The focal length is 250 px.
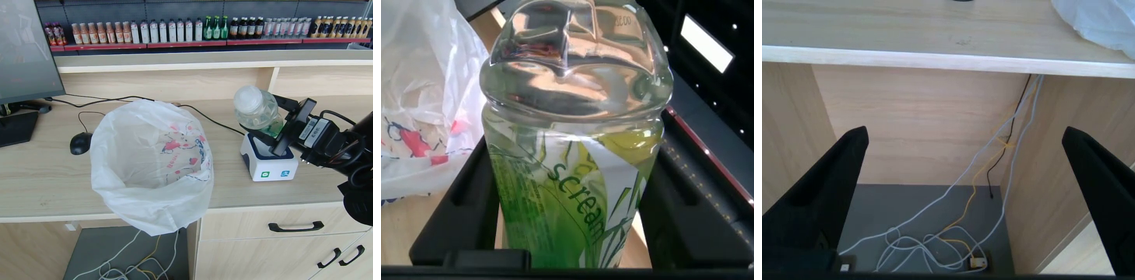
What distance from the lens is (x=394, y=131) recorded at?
29.7cm

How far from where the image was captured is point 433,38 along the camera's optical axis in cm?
30.9

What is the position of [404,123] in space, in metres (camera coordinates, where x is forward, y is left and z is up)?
(0.321, 0.218, 0.022)

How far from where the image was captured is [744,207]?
2.192 meters

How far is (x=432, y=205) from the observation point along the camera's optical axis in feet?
0.903

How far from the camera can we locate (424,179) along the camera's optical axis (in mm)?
214

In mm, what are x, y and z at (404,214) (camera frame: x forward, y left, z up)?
(237, 162, -74)

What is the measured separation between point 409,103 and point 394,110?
2.6cm

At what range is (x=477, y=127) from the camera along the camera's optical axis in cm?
29.4

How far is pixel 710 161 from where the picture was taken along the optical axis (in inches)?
94.57

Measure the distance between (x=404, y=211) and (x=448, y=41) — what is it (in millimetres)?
213

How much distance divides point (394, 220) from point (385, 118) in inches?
5.61

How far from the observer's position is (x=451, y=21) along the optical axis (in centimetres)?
30.3

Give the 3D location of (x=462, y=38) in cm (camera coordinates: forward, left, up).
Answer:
(32.0, 13.7, 13.3)

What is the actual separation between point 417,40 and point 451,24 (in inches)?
1.96

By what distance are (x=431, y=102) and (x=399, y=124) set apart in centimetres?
5.0

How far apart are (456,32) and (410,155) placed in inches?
6.51

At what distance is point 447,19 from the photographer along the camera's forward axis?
301 millimetres
